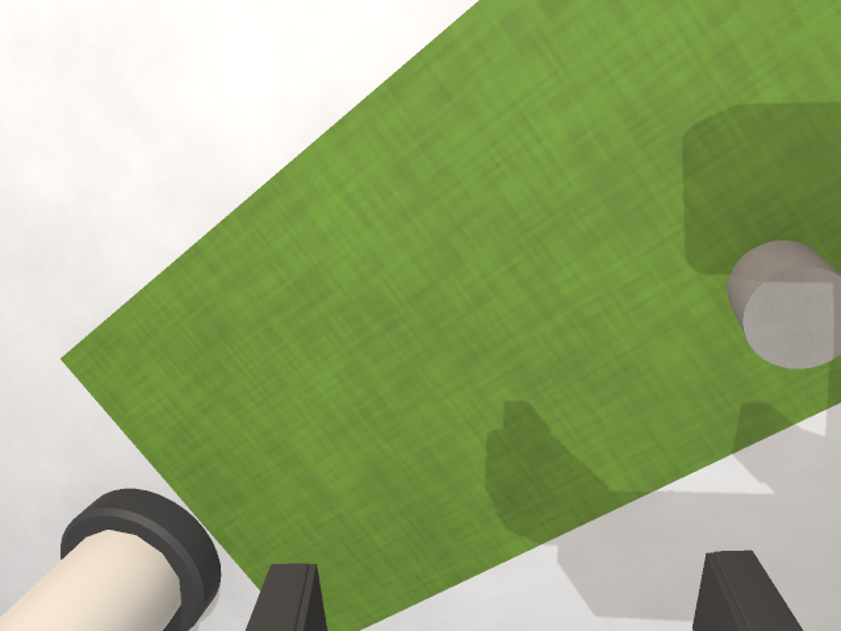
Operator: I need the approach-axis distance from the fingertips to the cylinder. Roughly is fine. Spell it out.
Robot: One hundred twenty-one millimetres.
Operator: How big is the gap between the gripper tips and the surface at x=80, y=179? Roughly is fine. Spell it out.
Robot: Two hundred ninety-eight millimetres.
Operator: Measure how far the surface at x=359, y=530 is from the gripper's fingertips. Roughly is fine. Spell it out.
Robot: Two hundred forty-four millimetres.
